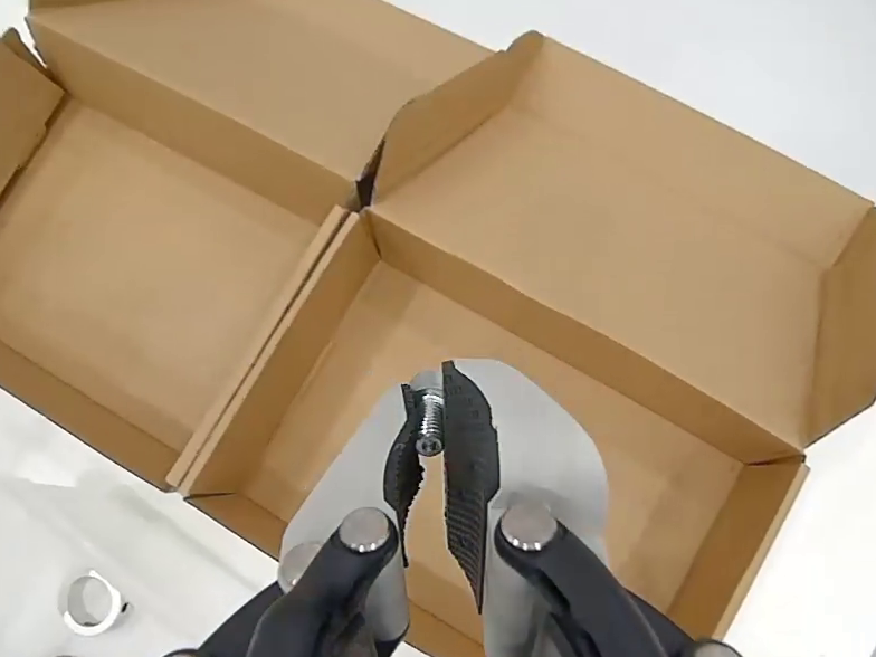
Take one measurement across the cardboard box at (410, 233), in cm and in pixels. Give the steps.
True size ≈ 39.9 cm
Edge pixels: (256, 543), (502, 52)
Size in the image = √((502 - 256)² + (543 - 52)²) = 549 px
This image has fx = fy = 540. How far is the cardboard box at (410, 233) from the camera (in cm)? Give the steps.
Distance = focal length · true size / size in the image = 540 · 39.9 / 549 = 39.2 cm
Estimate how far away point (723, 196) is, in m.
0.432
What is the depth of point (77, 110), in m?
0.441
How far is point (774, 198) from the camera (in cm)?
42.6
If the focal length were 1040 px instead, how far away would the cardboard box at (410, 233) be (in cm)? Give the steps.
Distance = focal length · true size / size in the image = 1040 · 39.9 / 549 = 75.6 cm
